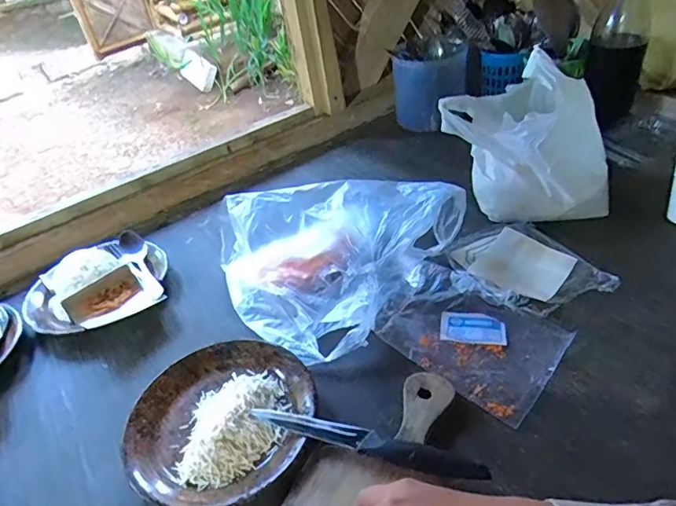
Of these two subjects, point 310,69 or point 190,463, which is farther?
point 310,69

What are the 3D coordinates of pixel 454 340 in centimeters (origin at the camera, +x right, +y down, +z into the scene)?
(12.9, 9.7, 54.2)

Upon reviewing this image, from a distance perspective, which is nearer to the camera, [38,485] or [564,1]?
[38,485]

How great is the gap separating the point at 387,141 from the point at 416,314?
0.479 meters

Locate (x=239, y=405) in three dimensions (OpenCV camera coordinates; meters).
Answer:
(-0.095, 0.148, 0.473)

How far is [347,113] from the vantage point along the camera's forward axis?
982 millimetres

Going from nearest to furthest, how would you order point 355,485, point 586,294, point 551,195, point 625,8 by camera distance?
point 355,485 → point 586,294 → point 551,195 → point 625,8

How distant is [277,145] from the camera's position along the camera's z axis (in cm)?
92.8

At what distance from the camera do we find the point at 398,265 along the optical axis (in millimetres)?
624

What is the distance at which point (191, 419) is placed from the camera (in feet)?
1.623

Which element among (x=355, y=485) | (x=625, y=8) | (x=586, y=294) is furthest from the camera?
(x=625, y=8)

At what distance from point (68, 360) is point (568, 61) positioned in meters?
0.889

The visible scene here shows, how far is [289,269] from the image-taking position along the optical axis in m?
0.621

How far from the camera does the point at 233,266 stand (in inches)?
26.58

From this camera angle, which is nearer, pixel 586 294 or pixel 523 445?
pixel 523 445

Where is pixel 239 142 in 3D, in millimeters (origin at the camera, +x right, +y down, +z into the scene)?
(-176, -197, 875)

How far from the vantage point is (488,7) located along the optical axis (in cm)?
95.0

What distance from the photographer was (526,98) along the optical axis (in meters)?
0.667

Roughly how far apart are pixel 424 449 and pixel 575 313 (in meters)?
0.248

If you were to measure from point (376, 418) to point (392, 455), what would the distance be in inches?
2.34

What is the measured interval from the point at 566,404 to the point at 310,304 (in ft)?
0.936

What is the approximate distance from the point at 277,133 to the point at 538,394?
0.651 meters

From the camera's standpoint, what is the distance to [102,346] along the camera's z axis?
0.595 m
